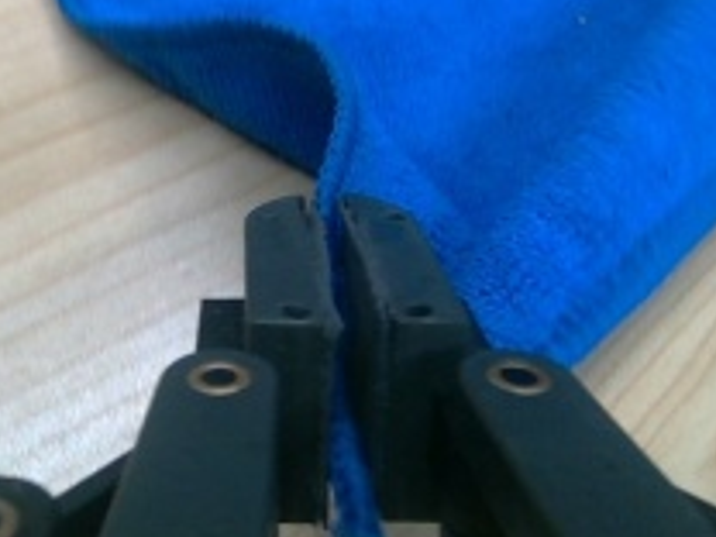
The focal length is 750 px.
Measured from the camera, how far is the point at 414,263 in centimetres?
9.2

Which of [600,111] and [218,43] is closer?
[218,43]

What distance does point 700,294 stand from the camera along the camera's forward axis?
16.6 centimetres

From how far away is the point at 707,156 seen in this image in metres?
0.175

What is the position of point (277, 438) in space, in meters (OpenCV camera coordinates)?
(-0.007, 0.015, 0.068)

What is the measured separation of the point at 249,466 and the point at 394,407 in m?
0.024

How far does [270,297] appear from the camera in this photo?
0.084 meters

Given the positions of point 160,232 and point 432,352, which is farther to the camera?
point 160,232

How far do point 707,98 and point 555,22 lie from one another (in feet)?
0.133

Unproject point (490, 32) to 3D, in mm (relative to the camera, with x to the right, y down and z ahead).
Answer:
(33, -59, 190)

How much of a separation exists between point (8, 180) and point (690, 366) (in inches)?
5.42

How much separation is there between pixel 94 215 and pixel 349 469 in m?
0.076

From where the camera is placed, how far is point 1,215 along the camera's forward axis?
0.435ft

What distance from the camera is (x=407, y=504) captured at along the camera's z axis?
8.5 cm

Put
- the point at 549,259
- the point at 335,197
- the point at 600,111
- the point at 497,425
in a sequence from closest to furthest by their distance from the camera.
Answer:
1. the point at 497,425
2. the point at 335,197
3. the point at 549,259
4. the point at 600,111

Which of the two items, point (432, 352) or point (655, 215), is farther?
point (655, 215)

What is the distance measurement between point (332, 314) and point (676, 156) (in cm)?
12.0

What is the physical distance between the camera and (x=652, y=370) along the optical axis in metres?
0.154

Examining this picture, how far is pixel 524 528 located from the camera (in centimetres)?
6.2

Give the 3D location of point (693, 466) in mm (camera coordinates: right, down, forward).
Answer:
(60, 36, 148)

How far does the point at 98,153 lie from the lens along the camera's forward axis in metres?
0.144

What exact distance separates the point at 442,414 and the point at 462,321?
10 mm

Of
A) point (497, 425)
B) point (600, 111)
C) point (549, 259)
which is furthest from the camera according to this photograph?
point (600, 111)
